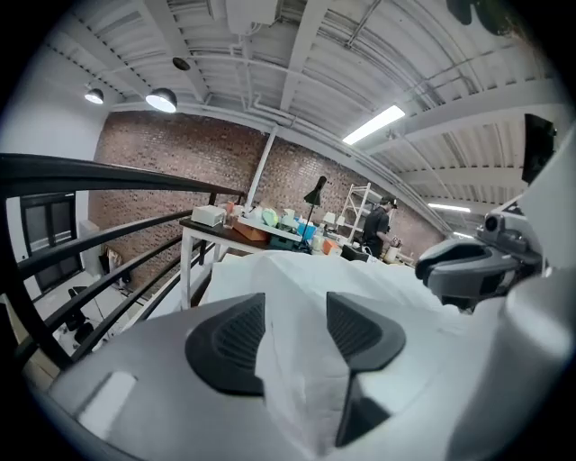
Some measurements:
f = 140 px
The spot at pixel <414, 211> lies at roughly 3694 mm from the camera.
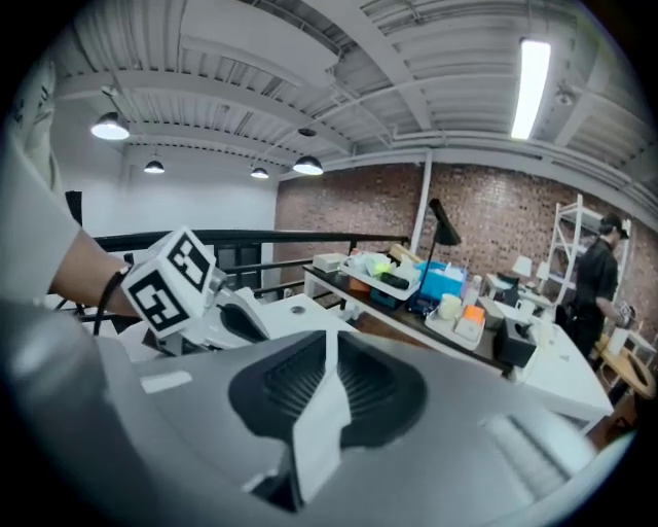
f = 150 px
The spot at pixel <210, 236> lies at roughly 667 mm from the camera.
